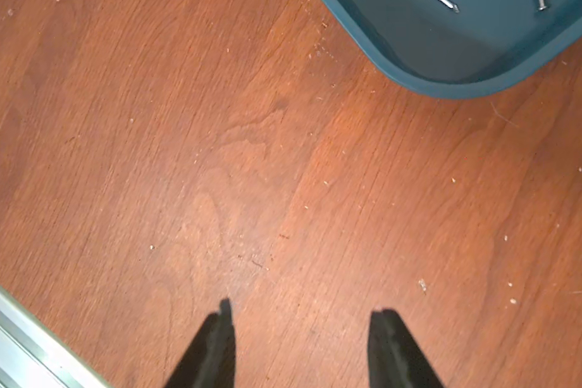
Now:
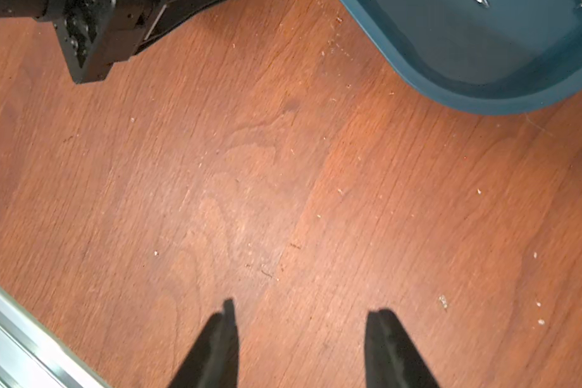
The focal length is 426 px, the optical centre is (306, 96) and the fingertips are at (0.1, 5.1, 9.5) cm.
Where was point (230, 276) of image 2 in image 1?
[222, 267]
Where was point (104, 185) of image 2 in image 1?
[103, 183]
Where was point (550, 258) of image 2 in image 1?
[519, 240]
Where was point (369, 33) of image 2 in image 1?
[351, 34]
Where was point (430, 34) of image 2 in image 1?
[407, 36]
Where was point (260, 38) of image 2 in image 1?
[252, 43]
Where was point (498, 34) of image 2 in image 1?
[468, 35]
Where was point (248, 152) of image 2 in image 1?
[240, 149]
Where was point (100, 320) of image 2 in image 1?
[96, 314]
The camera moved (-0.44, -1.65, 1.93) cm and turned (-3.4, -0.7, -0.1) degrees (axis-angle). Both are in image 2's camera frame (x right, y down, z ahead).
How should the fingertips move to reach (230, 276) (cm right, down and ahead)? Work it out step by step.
Match in image 1: (222, 267)
Lens distortion: small
Corrected for the turn = (222, 267) rotated by (3.4, 0.7, 0.1) degrees = (229, 238)
Parallax in y = 238 - 276 = -38 px
Pixels from centre = 238 - 96 = 142 px
Depth = (focal length × move down - pixels from centre × move ahead) / parallax = (426 × (-1.65) - 142 × 1.93) / (-38) = (-702.9 - 274.06) / (-38) = -976.96 / (-38) = 25.7 cm
Right of the camera ≈ -4.6 cm
Down from the camera ≈ 10.1 cm
Offset = (right, down, depth) - fingertips = (-4.6, 10.1, 25.7) - (0.1, 5.1, 9.5) = (-4.7, 5.0, 16.2) cm
Between the fingers? no
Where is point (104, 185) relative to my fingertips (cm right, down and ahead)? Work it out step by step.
Match in image 1: (103, 183)
Lens distortion: small
Corrected for the turn = (103, 183) rotated by (3.4, 0.7, 0.1) degrees = (111, 156)
Parallax in y = 156 - 185 = -29 px
Pixels from centre = 156 - 96 = 60 px
Depth = (focal length × move down - pixels from centre × move ahead) / parallax = (426 × (-1.65) - 60 × 1.93) / (-29) = (-702.9 - 115.8) / (-29) = -818.7 / (-29) = 28.2 cm
Right of the camera ≈ -13.3 cm
Down from the camera ≈ 5.5 cm
Offset = (right, down, depth) - fingertips = (-13.3, 5.5, 28.2) - (0.1, 5.1, 9.5) = (-13.4, 0.4, 18.7) cm
Between the fingers? no
